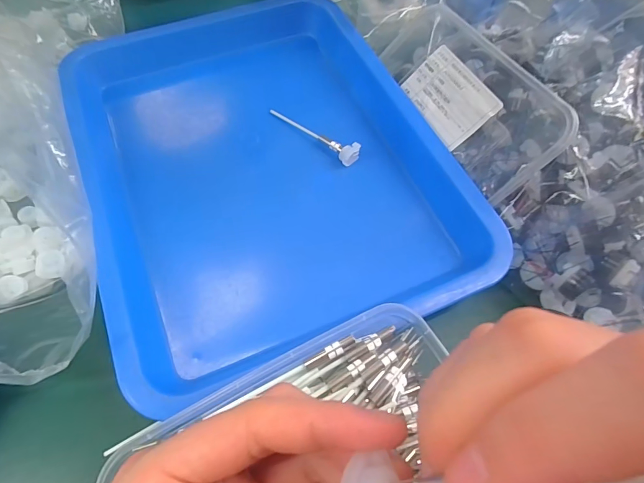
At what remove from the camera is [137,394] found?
0.20 m

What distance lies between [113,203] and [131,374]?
0.13 meters

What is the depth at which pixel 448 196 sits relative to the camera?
0.941 ft

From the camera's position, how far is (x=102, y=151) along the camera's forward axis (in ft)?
0.93

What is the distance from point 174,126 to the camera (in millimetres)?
327

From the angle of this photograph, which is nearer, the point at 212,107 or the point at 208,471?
the point at 208,471

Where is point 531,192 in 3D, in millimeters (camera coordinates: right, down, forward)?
(149, -35, 277)

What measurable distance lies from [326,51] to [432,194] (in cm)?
18.7

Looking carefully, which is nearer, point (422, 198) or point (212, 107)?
point (422, 198)

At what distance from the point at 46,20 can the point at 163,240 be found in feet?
0.98

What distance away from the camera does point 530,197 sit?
0.28 meters

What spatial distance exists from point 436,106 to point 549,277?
155 mm

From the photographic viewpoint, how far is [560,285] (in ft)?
0.85

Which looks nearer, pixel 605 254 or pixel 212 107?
pixel 605 254

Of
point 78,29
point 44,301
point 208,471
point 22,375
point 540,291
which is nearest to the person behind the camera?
point 208,471

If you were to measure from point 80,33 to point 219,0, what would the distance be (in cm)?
19.8

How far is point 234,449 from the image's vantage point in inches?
4.06

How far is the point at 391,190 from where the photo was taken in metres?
0.31

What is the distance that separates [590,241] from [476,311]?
86 millimetres

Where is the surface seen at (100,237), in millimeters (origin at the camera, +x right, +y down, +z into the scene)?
(-144, -3, 234)

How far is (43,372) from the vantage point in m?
0.20

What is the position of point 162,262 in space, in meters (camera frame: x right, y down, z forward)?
(-0.116, 0.015, 0.264)

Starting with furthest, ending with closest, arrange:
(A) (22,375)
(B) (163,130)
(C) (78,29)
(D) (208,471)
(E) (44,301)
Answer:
1. (C) (78,29)
2. (B) (163,130)
3. (E) (44,301)
4. (A) (22,375)
5. (D) (208,471)
